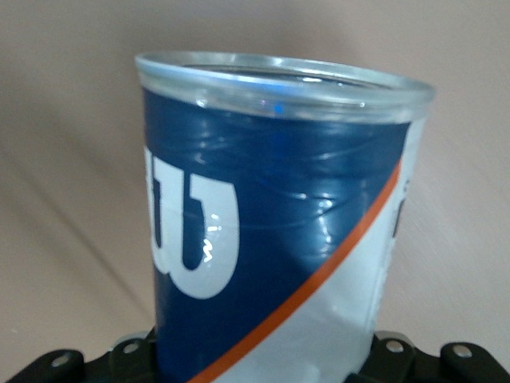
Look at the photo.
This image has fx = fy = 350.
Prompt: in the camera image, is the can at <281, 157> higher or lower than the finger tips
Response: higher

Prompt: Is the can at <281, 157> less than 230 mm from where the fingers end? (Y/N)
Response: Y

